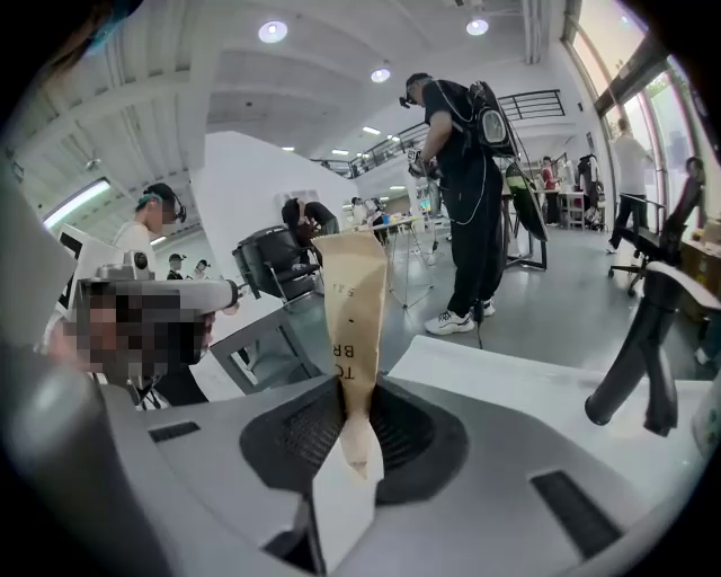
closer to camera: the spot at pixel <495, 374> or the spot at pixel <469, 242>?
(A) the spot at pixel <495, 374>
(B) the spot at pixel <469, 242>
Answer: (A)
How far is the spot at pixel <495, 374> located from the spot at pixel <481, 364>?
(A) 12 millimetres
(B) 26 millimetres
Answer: (B)
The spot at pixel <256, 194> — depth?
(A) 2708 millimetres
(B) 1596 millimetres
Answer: (A)
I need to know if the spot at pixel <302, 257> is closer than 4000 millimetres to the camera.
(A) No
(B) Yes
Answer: (B)
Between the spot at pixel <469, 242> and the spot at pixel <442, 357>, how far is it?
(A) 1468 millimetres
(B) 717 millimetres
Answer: (B)
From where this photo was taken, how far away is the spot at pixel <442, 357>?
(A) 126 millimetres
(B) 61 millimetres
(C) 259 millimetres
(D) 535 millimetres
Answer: (C)
